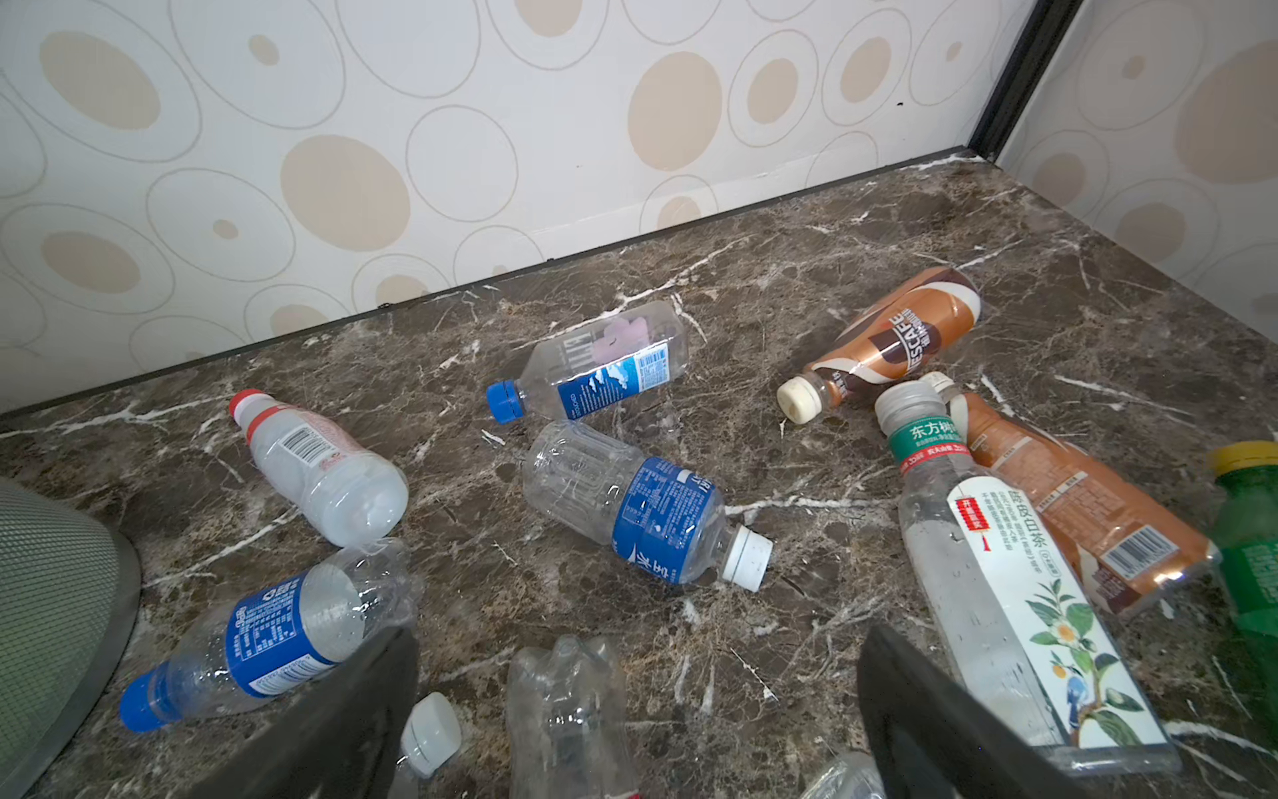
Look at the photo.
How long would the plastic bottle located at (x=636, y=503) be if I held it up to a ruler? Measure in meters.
0.157 meters
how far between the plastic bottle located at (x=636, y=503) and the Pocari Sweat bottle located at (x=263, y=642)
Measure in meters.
0.216 meters
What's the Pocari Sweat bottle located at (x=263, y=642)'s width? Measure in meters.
0.055 meters
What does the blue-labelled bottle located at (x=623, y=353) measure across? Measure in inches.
2.4 inches
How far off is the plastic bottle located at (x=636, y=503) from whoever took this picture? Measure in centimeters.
26.3 centimeters
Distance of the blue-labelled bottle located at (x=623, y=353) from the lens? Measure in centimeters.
34.2 centimeters
